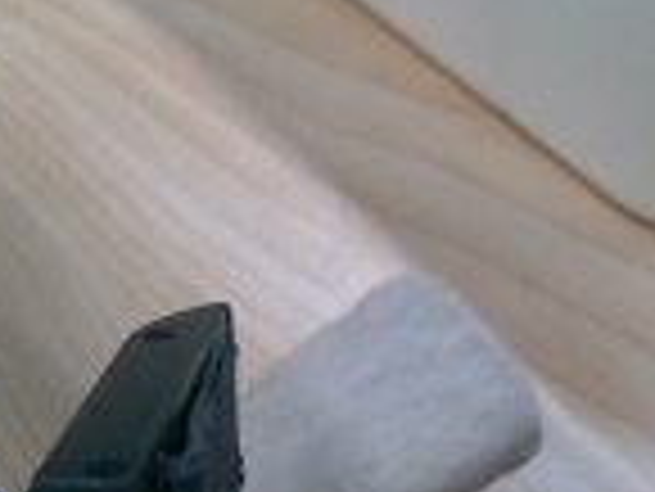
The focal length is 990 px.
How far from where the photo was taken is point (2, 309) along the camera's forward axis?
19.2 centimetres

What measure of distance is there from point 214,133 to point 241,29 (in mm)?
34

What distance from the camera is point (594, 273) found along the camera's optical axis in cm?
18.4

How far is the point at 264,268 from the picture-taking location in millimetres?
192

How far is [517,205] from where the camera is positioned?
0.197 metres

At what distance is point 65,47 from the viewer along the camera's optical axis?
239mm

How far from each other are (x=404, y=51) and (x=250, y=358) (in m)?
0.087

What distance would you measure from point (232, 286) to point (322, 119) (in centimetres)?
4.7

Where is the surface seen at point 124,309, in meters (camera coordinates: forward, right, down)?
(0.189, -0.038, 0.012)

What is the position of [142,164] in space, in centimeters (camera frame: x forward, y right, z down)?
(21.3, -3.9, -1.7)

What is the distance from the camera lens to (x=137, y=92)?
22.7 centimetres

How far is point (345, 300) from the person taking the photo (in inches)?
7.31

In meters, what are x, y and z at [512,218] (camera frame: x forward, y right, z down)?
(0.194, 0.037, -0.005)

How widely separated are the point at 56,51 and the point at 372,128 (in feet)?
0.264

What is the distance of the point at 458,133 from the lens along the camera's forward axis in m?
0.211

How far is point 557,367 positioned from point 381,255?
4.1cm

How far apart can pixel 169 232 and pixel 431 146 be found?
57 millimetres

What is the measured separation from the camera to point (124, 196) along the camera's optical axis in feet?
0.682
